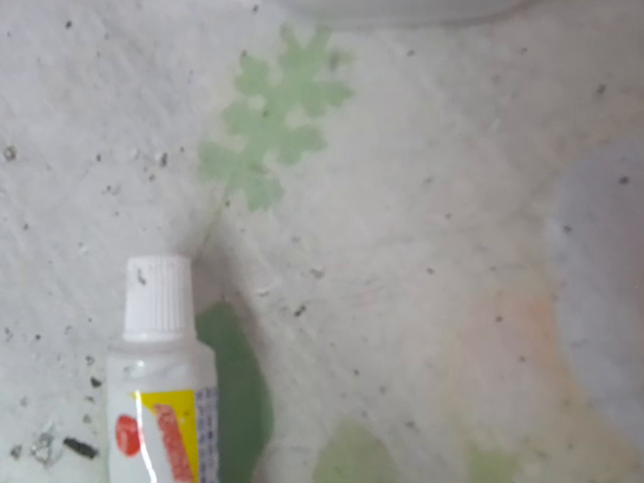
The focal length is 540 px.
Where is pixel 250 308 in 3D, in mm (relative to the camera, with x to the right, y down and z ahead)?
(-14, 12, 101)

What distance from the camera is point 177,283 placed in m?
0.088

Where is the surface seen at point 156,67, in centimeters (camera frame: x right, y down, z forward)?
(-3.3, -3.1, 10.7)

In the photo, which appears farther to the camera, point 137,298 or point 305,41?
point 305,41

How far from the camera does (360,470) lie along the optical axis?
97 millimetres

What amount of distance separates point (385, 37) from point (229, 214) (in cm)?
4.1

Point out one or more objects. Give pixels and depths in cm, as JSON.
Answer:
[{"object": "toothpaste tube", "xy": [163, 462], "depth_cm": 7.7}]

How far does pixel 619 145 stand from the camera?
11.0 cm

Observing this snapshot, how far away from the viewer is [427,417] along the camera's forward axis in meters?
0.100

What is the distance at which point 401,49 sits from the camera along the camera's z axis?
111 mm

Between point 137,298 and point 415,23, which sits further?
point 415,23

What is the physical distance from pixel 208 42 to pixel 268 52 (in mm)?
12

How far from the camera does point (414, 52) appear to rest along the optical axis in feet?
0.363

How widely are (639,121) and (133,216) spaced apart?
88 mm

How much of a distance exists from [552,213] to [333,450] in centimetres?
5.3

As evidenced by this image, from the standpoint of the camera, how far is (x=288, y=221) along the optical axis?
10.4cm

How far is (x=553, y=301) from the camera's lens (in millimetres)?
105
